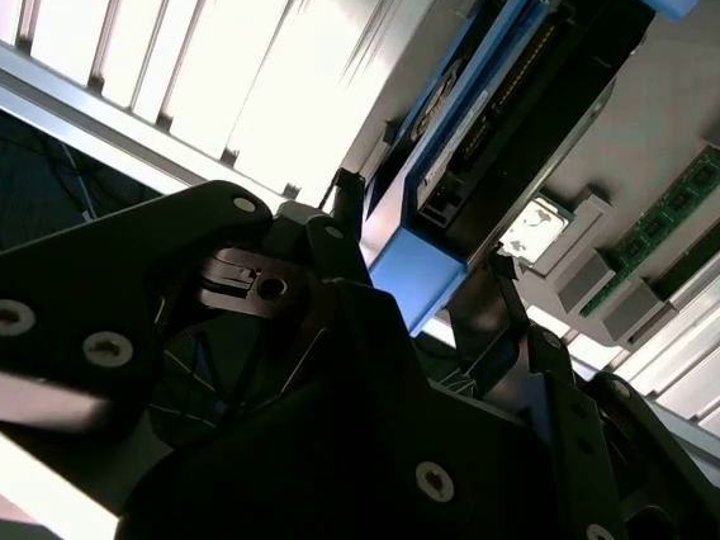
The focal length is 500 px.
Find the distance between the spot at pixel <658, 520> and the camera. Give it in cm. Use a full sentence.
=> The distance between the lens and the spot at pixel <658, 520> is 9.0 centimeters.
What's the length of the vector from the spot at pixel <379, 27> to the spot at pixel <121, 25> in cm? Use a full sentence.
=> The Euclidean distance from the spot at pixel <379, 27> to the spot at pixel <121, 25> measures 13.2 centimeters.
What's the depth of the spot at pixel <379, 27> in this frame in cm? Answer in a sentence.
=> The camera's distance to the spot at pixel <379, 27> comes out to 24.6 centimeters.
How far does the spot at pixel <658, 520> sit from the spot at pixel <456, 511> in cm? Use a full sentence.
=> Measured in 3D, the distance from the spot at pixel <456, 511> to the spot at pixel <658, 520> is 5.5 centimeters.
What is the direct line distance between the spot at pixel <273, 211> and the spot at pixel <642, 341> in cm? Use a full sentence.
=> A straight line from the spot at pixel <273, 211> to the spot at pixel <642, 341> would be 22.6 centimeters long.
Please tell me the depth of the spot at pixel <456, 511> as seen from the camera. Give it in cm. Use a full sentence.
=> The image puts the spot at pixel <456, 511> at a depth of 6.0 centimeters.
